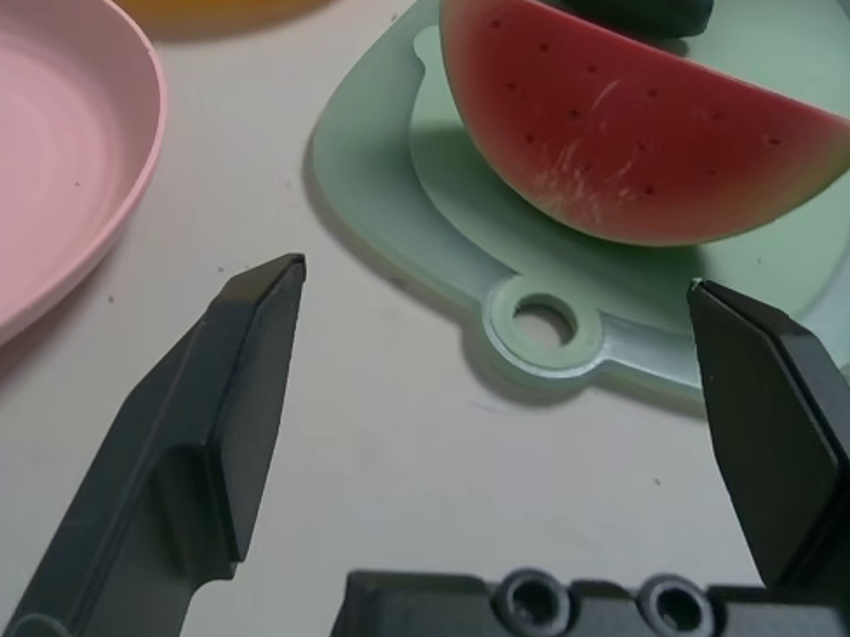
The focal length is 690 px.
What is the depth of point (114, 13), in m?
0.23
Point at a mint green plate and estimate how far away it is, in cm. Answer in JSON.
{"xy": [399, 169], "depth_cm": 24.3}
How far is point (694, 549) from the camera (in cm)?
17.3
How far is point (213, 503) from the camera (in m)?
0.08
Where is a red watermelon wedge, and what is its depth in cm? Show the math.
Position in the image: (640, 147)
Opposite edges: (446, 71), (795, 206)
Apparent size = √((795 − 446)² + (206 − 71)²) = 374 px
Real size ≈ 11.4 cm
Distance = focal length × real size / apparent size = 690 × 11.4 / 374 = 21.0 cm
